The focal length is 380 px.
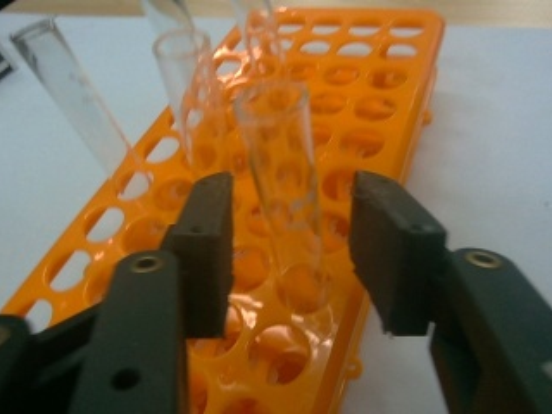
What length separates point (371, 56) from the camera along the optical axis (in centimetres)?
19.3

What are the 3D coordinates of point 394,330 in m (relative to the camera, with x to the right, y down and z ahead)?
(0.025, 0.026, 0.080)

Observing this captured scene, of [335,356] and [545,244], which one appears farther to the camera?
[545,244]

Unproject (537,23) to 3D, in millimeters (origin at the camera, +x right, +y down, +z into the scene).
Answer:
(202, -142, 294)

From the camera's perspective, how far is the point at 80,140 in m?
0.278

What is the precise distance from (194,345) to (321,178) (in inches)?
3.06

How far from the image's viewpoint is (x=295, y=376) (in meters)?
0.110

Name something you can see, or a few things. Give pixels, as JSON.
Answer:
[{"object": "clear tube", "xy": [285, 173]}]

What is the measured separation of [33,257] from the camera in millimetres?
216

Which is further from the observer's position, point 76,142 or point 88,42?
point 88,42

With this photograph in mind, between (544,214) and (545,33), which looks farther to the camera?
(545,33)

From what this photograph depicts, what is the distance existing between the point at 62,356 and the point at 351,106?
14.7cm

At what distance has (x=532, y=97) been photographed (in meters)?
0.225

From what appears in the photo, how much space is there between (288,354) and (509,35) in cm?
27.4

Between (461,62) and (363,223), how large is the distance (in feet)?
0.721

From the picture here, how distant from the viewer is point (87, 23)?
16.16 inches

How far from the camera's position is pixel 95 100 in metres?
0.140

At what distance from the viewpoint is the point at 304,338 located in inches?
4.41
